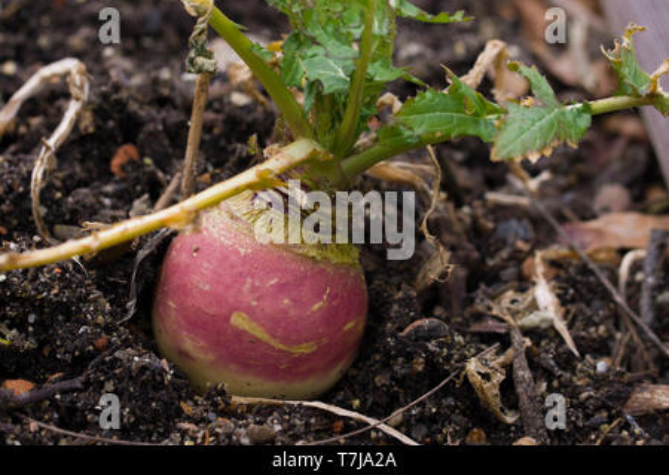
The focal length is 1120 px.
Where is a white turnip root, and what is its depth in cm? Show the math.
Location: (257, 309)
Endpoints: (158, 282), (360, 337)
Apparent size = √((360 - 158)² + (337 - 282)²) = 209 px
Actual size ≈ 7.5 cm
Distance = focal length · actual size / apparent size = 1120 · 7.5 / 209 = 40.2 cm
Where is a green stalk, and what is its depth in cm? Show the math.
Location: (393, 150)
Endpoints: (342, 165), (654, 97)
Apparent size = √((654 - 342)² + (165 - 97)²) = 319 px
Actual size ≈ 11.5 cm
Distance = focal length · actual size / apparent size = 1120 · 11.5 / 319 = 40.4 cm
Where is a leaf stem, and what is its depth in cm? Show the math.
Location: (263, 74)
Endpoints: (214, 6), (312, 137)
Apparent size = √((312 - 214)² + (137 - 6)²) = 164 px
Actual size ≈ 5.7 cm
Distance = focal length · actual size / apparent size = 1120 · 5.7 / 164 = 38.9 cm
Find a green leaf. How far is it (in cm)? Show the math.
Location: (442, 118)
Endpoints: (376, 134), (498, 106)
Apparent size = √((498 - 376)² + (134 - 106)²) = 125 px
Actual size ≈ 4.2 cm
Distance = focal length · actual size / apparent size = 1120 · 4.2 / 125 = 37.6 cm
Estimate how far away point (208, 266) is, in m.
0.398
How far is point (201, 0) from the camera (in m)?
0.375
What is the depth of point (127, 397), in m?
0.391
